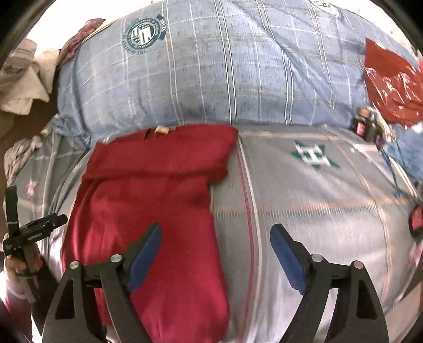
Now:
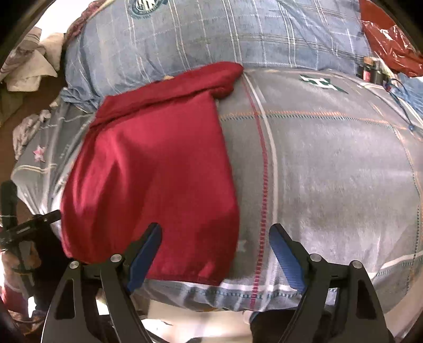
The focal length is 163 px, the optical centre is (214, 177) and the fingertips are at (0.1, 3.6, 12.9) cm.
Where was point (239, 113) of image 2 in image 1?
[232, 208]
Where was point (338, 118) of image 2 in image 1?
[324, 213]
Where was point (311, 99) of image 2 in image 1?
[302, 185]
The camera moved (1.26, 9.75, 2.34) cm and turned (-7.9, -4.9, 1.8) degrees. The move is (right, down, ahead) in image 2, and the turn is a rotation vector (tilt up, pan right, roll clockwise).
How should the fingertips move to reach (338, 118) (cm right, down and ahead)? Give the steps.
In image 1: (324, 213)
Lens distortion: too large to triangulate
Depth by eye: about 15.9 cm
Right of the camera: about 16.4 cm
Down from the camera: about -7.8 cm
Offset = (right, down, depth) - fingertips = (16.4, -7.8, 15.9) - (0.1, 3.6, 12.9) = (16.3, -11.4, 3.0) cm
Between the fingers? no
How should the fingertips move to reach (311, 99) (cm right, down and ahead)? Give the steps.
In image 1: (302, 185)
Lens distortion: too large to triangulate
Depth by eye: about 19.2 cm
Right of the camera: about 14.6 cm
Down from the camera: about -11.7 cm
Offset = (right, down, depth) - fingertips = (14.6, -11.7, 19.2) - (0.1, 3.6, 12.9) = (14.5, -15.3, 6.3) cm
Between the fingers? no
